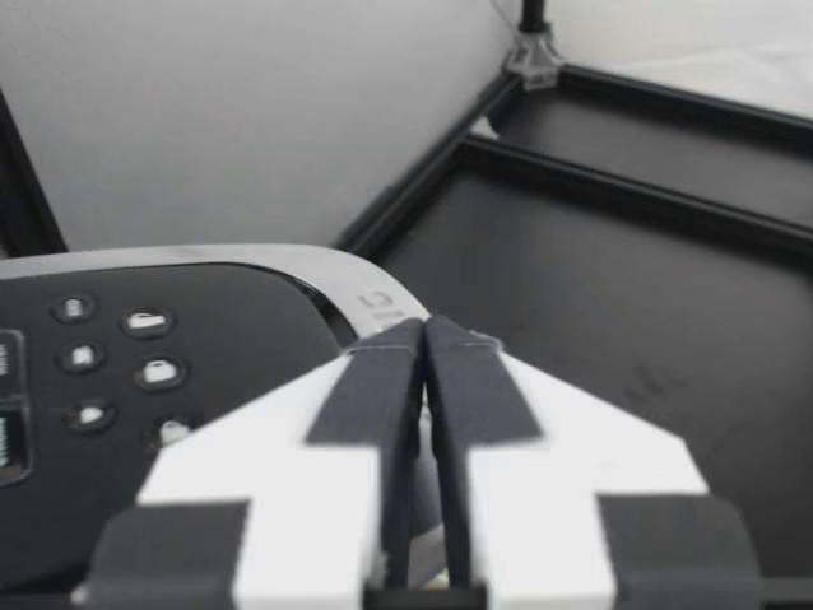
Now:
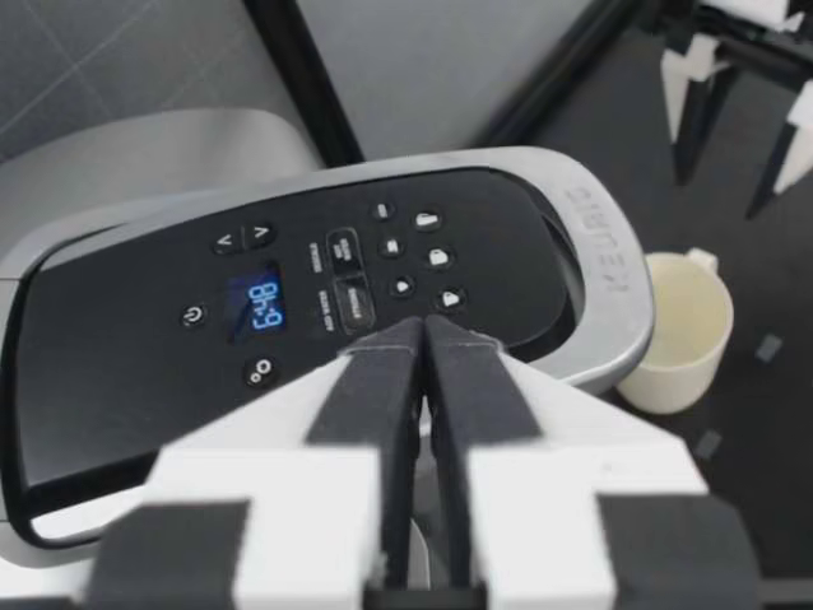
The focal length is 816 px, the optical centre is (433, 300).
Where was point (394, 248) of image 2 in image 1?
[85, 359]
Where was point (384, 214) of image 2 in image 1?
[76, 313]
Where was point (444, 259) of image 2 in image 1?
[169, 373]
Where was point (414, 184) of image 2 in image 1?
[132, 276]
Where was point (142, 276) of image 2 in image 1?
out of view
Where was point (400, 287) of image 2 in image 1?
[88, 415]
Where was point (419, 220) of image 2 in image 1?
[134, 322]
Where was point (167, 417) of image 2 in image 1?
out of view
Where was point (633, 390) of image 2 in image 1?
out of view
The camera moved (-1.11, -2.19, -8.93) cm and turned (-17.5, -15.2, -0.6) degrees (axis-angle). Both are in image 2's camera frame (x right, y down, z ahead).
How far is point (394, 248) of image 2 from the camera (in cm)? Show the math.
Same point in image 1: (85, 359)
Lens distortion: small
Without the rotation = (85, 359) rotated by (17.5, 15.2, 0.6) degrees = (317, 107)
Parallax in y = 107 - 248 = -141 px
Pixels from centre = 107 - 300 = -193 px
Depth = (focal length · move down - pixels from centre · move ahead) / parallax = (816 · (-2.19) - (-193) · (-8.93)) / (-141) = (-1787.04 - 1723.49) / (-141) = -3510.53 / (-141) = 24.9 cm
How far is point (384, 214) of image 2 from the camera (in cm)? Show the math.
Same point in image 1: (76, 313)
Lens distortion: small
Without the rotation = (76, 313) rotated by (17.5, 15.2, 0.6) degrees = (305, 62)
Parallax in y = 62 - 214 = -152 px
Pixels from centre = 62 - 300 = -238 px
Depth = (focal length · move down - pixels from centre · move ahead) / parallax = (816 · (-2.19) - (-238) · (-8.93)) / (-152) = (-1787.04 - 2125.34) / (-152) = -3912.38 / (-152) = 25.7 cm
